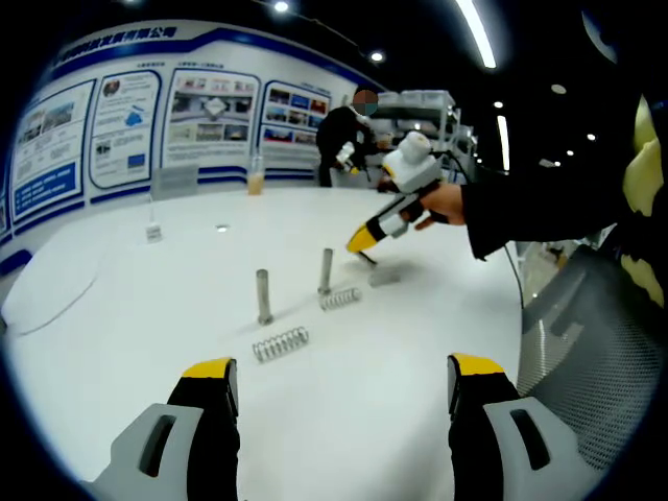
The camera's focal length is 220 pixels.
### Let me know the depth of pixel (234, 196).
84.9 cm

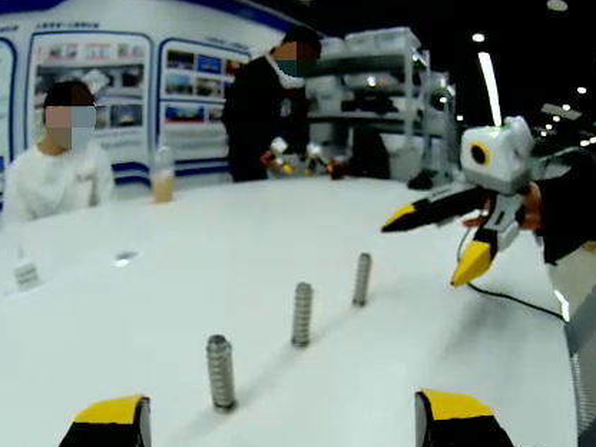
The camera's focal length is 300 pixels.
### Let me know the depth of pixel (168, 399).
17.2 cm

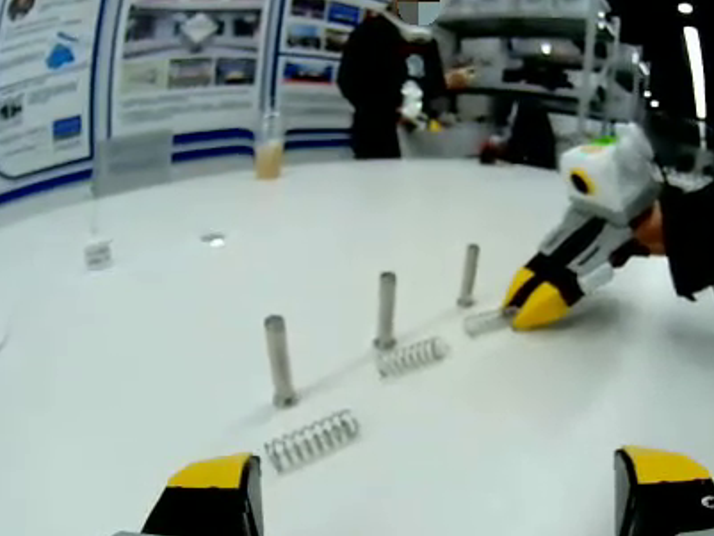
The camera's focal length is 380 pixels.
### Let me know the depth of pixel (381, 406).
22.0 cm

